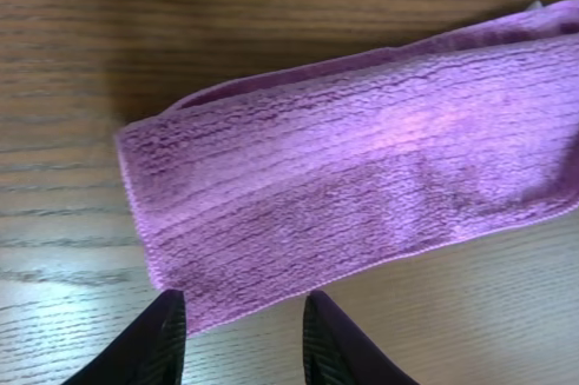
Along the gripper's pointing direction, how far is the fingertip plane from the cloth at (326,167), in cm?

Roughly 10.4 centimeters ahead of the tips.

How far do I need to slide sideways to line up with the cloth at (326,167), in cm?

Roughly 4.3 centimeters right for the cloth at (326,167).

